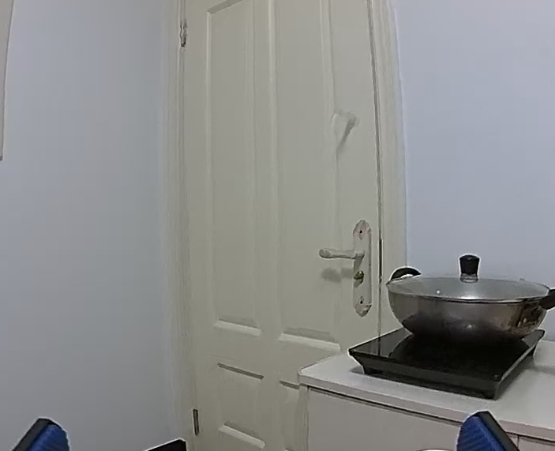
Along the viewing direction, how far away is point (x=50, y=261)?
Maybe 1.547 metres.

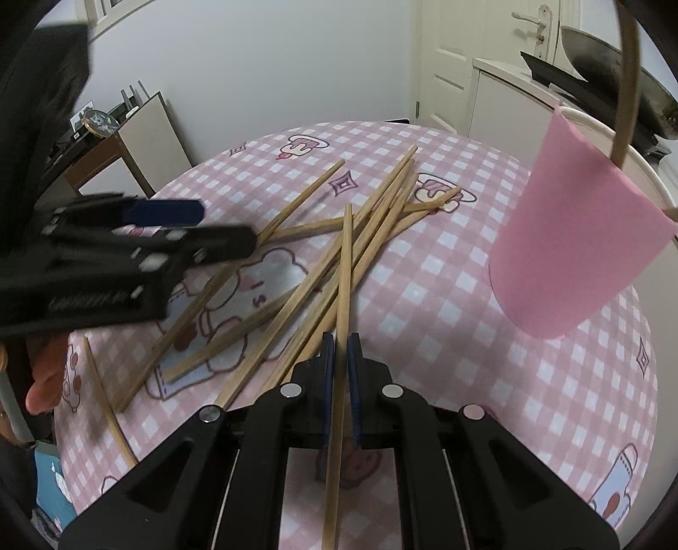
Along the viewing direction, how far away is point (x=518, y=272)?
Maybe 0.114 metres.

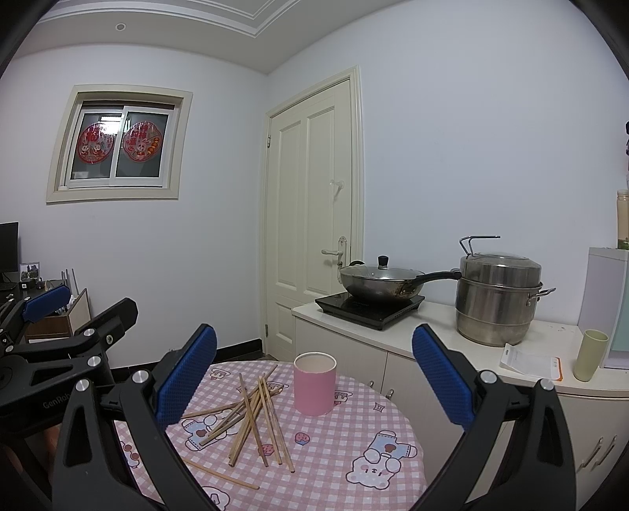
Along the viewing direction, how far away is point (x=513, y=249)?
Maybe 0.697 metres.

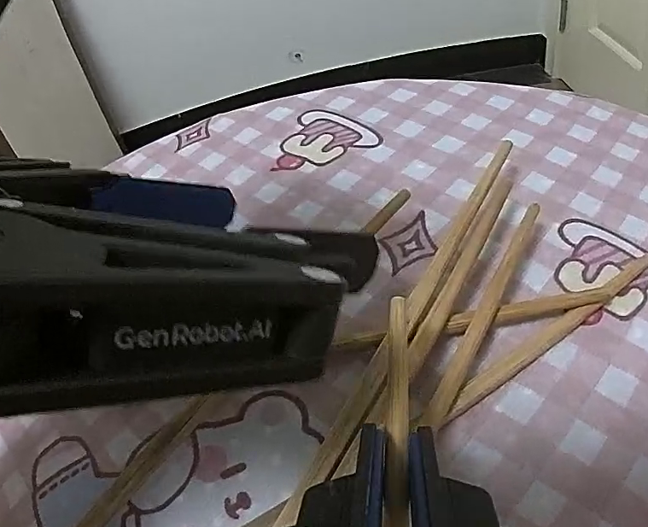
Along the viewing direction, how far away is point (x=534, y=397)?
Maybe 0.155 metres.

